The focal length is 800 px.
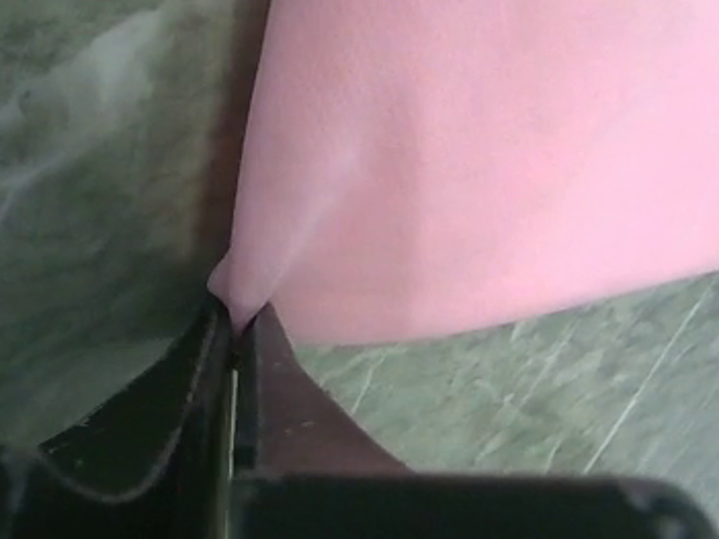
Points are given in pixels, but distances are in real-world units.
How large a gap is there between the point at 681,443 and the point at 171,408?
336 millimetres

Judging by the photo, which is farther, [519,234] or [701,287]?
[701,287]

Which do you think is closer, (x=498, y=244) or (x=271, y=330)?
(x=271, y=330)

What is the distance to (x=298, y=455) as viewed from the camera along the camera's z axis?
0.08 m

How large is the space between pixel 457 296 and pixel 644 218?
0.06 metres

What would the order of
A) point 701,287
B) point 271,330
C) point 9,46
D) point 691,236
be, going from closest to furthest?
1. point 9,46
2. point 271,330
3. point 691,236
4. point 701,287

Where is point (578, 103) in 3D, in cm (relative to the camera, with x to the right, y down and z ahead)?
(4.2, -3.3, 16.0)

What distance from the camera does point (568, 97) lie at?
0.516 feet

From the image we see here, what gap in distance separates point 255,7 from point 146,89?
0.02m

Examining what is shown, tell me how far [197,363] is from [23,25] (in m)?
0.05

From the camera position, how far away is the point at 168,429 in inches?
3.35

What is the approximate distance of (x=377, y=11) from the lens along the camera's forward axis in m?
0.12

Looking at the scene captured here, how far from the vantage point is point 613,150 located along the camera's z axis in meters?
0.18

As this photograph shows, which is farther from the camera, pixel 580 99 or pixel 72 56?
pixel 580 99

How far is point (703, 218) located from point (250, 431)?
176 millimetres

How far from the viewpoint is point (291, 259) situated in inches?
5.46

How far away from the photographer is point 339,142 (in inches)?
5.13

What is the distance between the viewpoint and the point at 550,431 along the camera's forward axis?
10.97 inches

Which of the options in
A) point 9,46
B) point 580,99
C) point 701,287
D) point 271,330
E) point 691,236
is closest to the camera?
point 9,46

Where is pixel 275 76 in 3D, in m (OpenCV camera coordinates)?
(-0.014, -0.031, 0.126)

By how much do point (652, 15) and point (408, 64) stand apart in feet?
0.21

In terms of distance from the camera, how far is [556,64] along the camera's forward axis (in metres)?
0.15

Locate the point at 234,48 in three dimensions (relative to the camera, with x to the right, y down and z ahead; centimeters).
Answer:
(-2.0, -3.6, 12.5)
